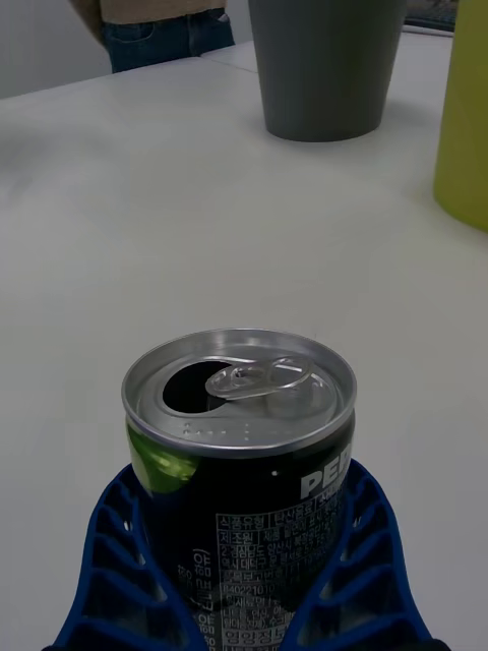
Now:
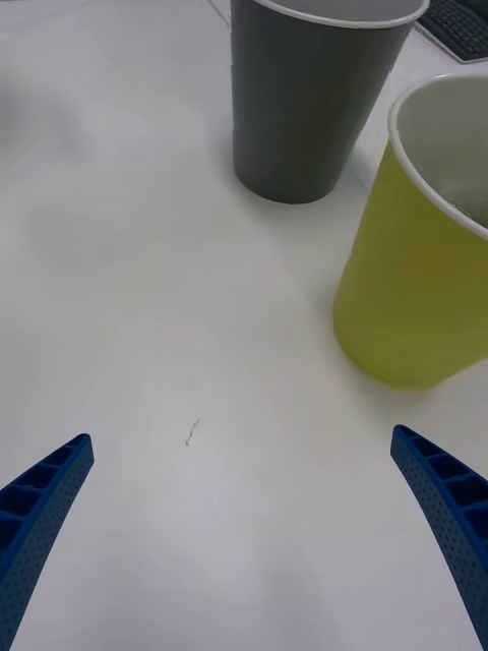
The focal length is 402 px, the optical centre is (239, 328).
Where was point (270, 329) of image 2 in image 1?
[369, 227]
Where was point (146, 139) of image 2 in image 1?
[172, 134]
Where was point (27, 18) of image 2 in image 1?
[48, 98]
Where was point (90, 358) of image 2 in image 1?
[153, 290]
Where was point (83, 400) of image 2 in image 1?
[153, 330]
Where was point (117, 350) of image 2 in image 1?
[185, 278]
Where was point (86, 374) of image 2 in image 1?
[151, 305]
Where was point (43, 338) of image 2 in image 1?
[90, 283]
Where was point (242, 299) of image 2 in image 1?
[322, 212]
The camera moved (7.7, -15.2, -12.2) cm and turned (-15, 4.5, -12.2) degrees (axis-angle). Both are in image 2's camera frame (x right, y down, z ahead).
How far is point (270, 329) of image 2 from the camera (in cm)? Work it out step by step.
Match in image 1: (369, 227)
Lens distortion: small
With the camera's turn undone = (369, 227) rotated by (15, -4.5, 12.2) degrees = (377, 140)
Disparity in y = 140 - 329 = -189 px
Pixels from centre = 140 - 328 = -188 px
Depth = (focal length * move down - pixels from centre * move ahead) / disparity = (402 * (-15.2) - (-188) * (-12.2)) / (-189) = (-6110.4 - 2293.6) / (-189) = -8404 / (-189) = 44.5 cm
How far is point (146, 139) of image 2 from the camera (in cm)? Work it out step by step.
Match in image 1: (172, 134)
Lens distortion: small
With the camera's turn undone = (172, 134) rotated by (15, -4.5, 12.2) degrees = (187, -39)
Disparity in y = -39 - 139 = -178 px
Pixels from centre = -39 - 328 = -367 px
Depth = (focal length * move down - pixels from centre * move ahead) / disparity = (402 * (-15.2) - (-367) * (-12.2)) / (-178) = (-6110.4 - 4477.4) / (-178) = -10587.8 / (-178) = 59.5 cm
